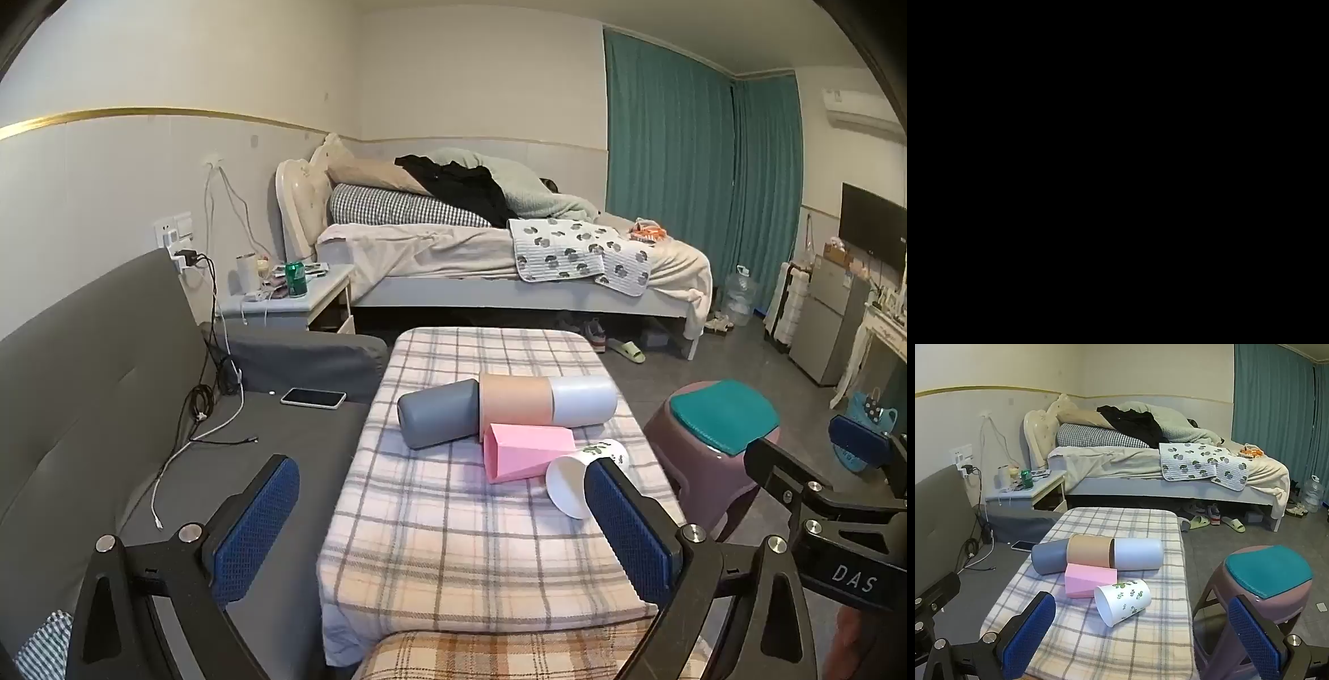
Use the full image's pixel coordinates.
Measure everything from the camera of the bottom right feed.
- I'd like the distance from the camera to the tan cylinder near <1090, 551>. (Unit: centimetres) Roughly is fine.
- 40 cm
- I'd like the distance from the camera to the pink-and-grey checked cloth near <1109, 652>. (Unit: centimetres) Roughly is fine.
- 27 cm
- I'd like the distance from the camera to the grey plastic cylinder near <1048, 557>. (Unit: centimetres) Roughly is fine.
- 42 cm
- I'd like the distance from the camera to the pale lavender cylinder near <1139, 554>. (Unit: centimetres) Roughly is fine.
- 42 cm
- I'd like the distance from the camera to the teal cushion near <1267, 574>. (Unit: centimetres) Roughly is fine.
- 45 cm
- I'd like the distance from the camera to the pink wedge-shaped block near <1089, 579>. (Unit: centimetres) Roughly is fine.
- 35 cm
